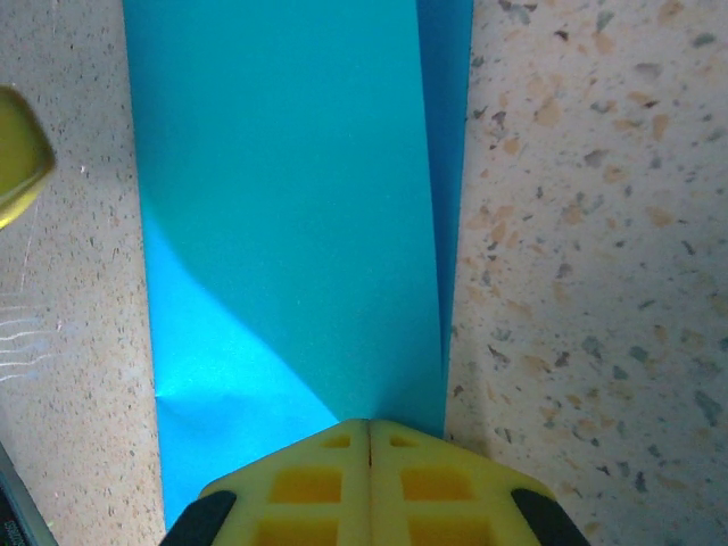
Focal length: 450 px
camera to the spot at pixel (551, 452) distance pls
71 millimetres
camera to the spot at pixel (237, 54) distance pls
103 millimetres
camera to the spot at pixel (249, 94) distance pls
101 millimetres
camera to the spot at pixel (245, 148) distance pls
105 millimetres
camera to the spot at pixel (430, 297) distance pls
80 millimetres
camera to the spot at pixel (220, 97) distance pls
109 millimetres
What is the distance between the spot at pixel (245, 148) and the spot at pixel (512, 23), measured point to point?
63 millimetres
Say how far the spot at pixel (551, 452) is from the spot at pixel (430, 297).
32 millimetres
